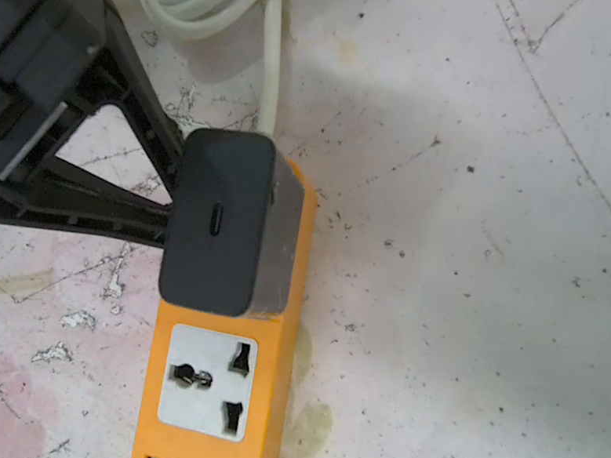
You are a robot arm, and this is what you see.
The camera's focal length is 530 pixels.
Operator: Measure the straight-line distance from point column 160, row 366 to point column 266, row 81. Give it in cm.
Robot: About 12.1 centimeters
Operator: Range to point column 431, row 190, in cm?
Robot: About 21.9 centimeters
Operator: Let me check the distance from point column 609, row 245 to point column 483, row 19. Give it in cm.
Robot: About 9.6 centimeters
